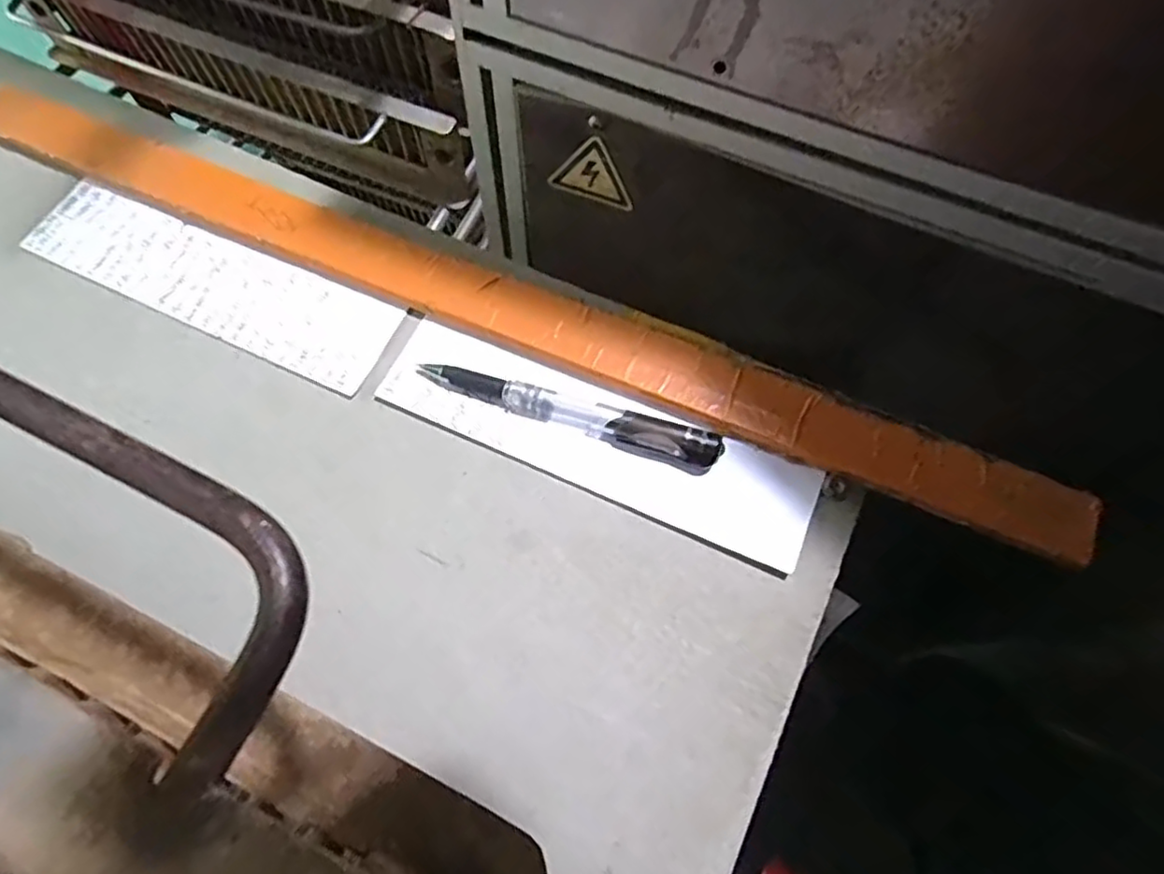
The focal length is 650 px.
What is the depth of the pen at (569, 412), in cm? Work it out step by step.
Opposite edges: (417, 371), (719, 459)
Physical size parallel to the image plane ≈ 14.8 cm
Apparent size = √((719 − 417)² + (459 − 371)²) = 315 px
Depth = focal length × physical size / apparent size = 650 × 14.8 / 315 = 30.5 cm
